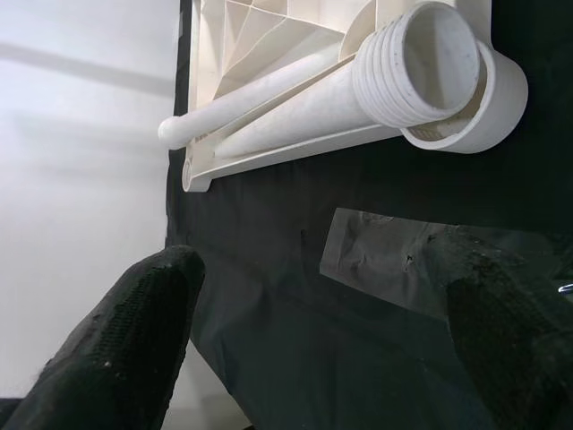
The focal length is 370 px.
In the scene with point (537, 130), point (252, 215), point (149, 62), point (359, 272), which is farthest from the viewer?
point (149, 62)

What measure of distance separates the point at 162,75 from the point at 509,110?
2.583 feet

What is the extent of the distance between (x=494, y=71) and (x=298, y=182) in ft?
0.717

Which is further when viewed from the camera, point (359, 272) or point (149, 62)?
point (149, 62)

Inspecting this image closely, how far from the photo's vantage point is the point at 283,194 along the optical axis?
38.0cm

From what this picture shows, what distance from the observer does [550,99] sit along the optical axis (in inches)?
6.50

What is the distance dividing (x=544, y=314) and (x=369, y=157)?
0.211 m

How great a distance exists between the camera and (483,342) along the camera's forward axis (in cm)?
7.4

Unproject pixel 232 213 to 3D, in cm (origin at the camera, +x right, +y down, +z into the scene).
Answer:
(-8.2, -0.3, 51.0)

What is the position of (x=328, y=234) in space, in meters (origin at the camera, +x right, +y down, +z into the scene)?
(0.031, 0.016, 0.310)

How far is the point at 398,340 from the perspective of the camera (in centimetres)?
24.2

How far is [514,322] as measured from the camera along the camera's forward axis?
0.065 m

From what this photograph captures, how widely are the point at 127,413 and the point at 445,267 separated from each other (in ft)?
0.238

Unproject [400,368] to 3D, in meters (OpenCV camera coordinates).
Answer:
(0.072, 0.100, 0.239)

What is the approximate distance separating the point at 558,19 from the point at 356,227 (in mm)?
166

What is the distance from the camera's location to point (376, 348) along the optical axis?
0.259 meters

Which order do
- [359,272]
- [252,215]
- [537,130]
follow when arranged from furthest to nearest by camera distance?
[252,215], [359,272], [537,130]

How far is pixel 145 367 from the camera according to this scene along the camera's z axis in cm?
6.6

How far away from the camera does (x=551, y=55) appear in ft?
0.543

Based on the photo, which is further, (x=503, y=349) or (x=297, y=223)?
(x=297, y=223)

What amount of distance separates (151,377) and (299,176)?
0.293 meters

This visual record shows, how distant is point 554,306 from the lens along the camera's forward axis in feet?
0.208

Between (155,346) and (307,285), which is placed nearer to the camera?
(155,346)
